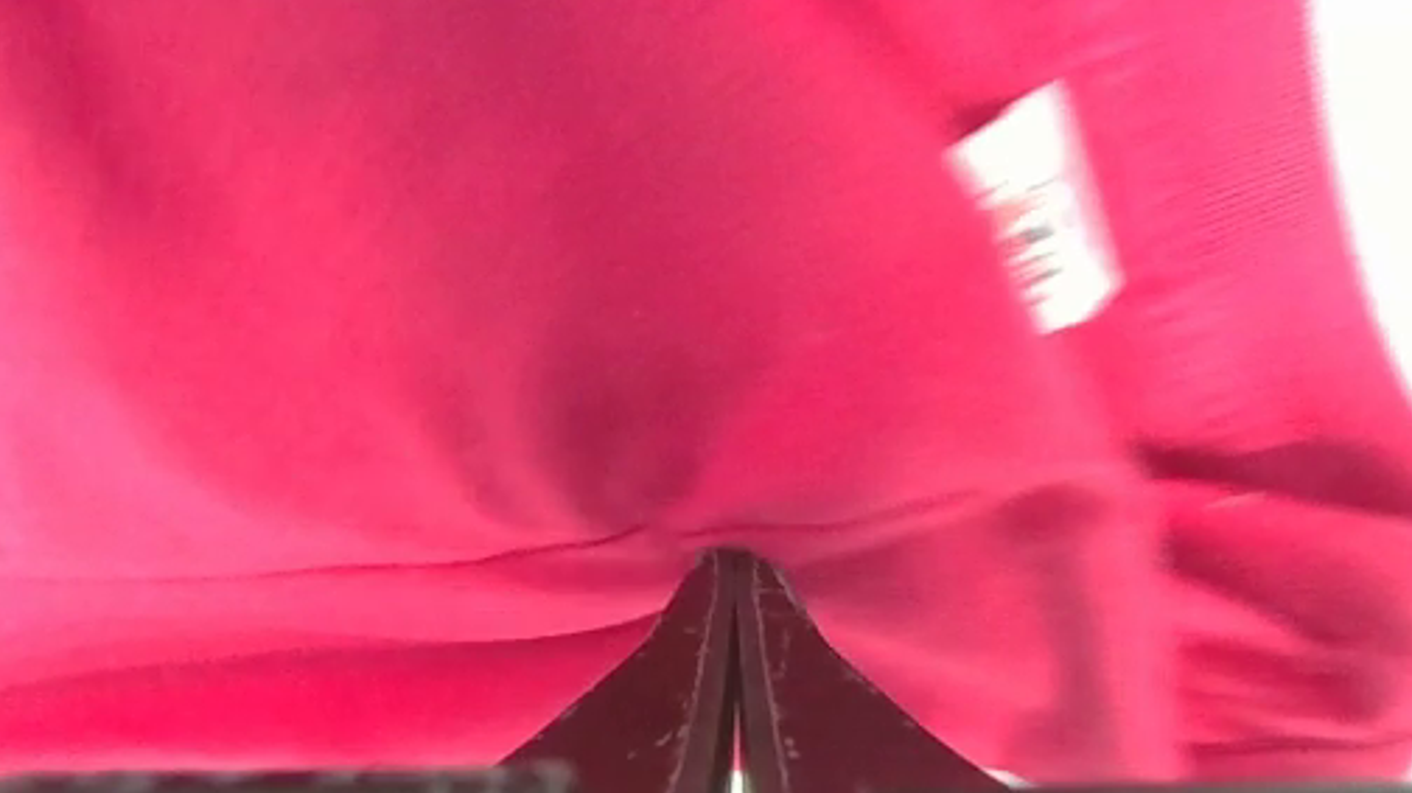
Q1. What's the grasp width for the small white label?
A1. around 1.2 centimeters

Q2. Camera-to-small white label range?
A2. around 12.7 centimeters

